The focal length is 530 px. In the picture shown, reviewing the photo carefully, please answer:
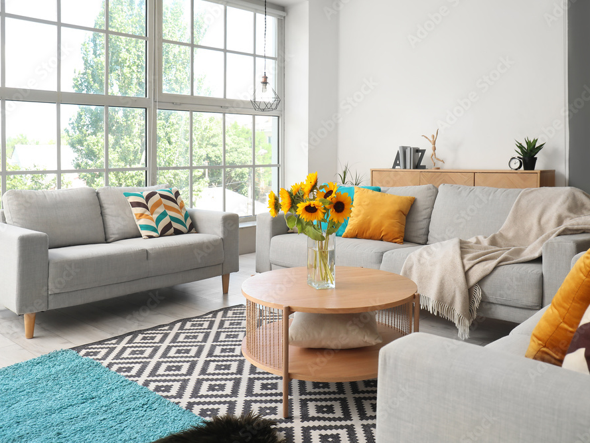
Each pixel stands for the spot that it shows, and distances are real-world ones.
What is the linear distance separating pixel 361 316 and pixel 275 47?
432cm

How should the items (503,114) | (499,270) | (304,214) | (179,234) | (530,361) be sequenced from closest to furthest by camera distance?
1. (530,361)
2. (304,214)
3. (499,270)
4. (179,234)
5. (503,114)

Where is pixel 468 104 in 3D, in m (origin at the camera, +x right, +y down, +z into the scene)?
(1.63, -1.10, 4.99)

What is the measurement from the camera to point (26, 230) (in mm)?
2964

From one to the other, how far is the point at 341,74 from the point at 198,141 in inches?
74.9

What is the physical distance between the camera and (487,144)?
4.88 m

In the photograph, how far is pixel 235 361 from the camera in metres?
2.59

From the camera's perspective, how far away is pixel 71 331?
3.02 meters

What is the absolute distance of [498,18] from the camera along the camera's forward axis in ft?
15.5

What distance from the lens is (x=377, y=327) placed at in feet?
8.20

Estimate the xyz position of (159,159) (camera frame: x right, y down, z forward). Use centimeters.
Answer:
(-123, -57, 481)

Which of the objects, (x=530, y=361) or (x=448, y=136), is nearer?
(x=530, y=361)

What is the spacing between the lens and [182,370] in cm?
247

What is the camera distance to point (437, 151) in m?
5.20

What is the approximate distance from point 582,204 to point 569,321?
2115 millimetres

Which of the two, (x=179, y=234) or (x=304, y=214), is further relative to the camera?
(x=179, y=234)

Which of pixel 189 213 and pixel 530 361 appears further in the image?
pixel 189 213

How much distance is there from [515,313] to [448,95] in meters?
2.96

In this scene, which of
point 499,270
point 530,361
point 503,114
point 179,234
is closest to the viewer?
point 530,361

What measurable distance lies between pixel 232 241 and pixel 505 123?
8.92 feet

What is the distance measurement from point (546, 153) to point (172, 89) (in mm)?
3360

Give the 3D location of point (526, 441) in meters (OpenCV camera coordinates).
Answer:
(0.45, 0.42, 1.02)

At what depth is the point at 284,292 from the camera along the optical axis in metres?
2.29
